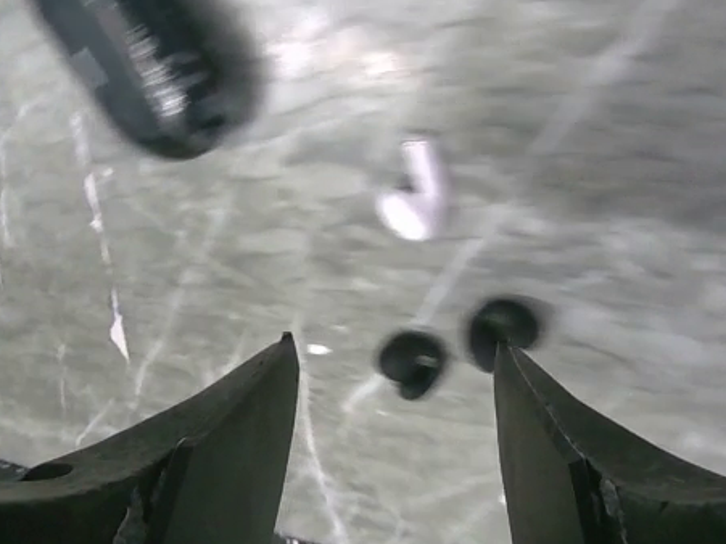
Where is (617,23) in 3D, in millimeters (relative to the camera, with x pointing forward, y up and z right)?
(154, 62, 64)

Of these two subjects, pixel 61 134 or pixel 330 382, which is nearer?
pixel 61 134

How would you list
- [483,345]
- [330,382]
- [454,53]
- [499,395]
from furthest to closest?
1. [330,382]
2. [483,345]
3. [454,53]
4. [499,395]

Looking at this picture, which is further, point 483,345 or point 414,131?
point 483,345

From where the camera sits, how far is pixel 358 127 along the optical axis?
18.9 cm

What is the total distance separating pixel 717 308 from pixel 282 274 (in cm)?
14.5

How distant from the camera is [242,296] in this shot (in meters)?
0.240

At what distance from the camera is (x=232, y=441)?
10.1cm

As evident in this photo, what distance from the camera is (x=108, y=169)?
223mm

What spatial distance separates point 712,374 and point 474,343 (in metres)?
0.081

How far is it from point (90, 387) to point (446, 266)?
182mm

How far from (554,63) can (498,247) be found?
0.194 feet

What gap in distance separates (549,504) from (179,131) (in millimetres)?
139

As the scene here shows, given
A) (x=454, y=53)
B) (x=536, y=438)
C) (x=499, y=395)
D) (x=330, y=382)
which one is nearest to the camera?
(x=536, y=438)

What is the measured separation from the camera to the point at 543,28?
0.160 meters

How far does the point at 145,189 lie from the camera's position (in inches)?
8.81

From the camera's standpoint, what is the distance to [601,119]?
0.553ft

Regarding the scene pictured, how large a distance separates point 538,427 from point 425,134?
0.112 m

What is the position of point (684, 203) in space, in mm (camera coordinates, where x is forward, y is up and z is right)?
(174, 20, 92)

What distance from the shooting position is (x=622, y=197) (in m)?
0.179

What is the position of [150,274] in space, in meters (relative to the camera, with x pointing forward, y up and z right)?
(0.246, -0.001, -0.080)

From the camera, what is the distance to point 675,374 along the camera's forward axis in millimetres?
207

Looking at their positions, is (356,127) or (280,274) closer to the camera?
(356,127)
